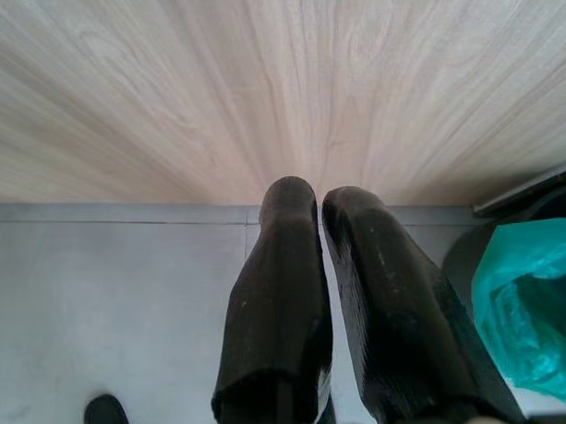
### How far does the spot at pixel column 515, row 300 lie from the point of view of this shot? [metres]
0.377

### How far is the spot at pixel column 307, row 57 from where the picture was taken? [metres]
0.222

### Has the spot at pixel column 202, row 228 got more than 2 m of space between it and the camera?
No.

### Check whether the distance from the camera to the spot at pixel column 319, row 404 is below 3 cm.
No.

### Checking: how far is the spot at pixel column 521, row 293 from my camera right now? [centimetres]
38.4

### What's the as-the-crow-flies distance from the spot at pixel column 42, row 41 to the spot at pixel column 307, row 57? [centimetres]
15.6

